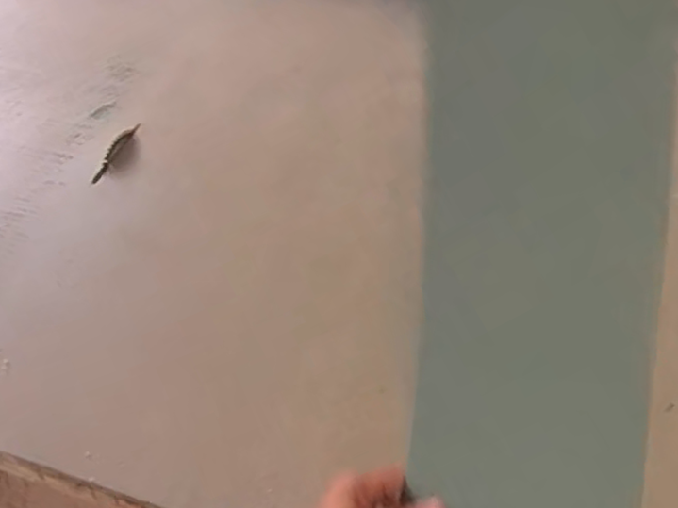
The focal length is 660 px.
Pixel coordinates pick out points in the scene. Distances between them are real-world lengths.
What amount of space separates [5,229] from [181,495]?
0.506 meters

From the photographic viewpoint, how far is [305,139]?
42.47 inches

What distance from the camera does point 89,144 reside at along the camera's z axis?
107.8 cm

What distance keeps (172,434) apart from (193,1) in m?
0.906

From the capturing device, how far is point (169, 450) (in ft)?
2.478

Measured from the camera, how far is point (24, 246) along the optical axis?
0.939 metres

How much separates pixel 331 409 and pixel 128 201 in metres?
0.472

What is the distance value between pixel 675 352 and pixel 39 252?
841 mm

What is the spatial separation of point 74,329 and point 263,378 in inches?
10.55

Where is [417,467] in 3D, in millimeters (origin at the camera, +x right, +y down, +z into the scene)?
(58, 161, 503)

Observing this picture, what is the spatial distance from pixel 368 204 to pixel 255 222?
0.552ft

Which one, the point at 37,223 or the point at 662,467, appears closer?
the point at 662,467

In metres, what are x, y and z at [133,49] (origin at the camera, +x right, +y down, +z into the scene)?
(-0.383, -0.380, 1.215)

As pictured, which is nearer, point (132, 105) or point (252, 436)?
point (252, 436)

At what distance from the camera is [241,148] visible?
41.80 inches

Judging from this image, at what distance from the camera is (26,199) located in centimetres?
98.9

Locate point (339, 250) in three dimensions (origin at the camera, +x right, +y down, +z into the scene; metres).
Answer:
(0.000, -0.005, 0.936)

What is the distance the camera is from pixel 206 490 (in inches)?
28.15

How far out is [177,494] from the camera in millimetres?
709

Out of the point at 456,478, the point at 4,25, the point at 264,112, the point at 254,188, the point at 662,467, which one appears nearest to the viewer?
the point at 456,478

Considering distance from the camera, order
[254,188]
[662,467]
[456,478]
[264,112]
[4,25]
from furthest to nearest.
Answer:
1. [4,25]
2. [264,112]
3. [254,188]
4. [662,467]
5. [456,478]

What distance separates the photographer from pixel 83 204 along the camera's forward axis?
1006 mm
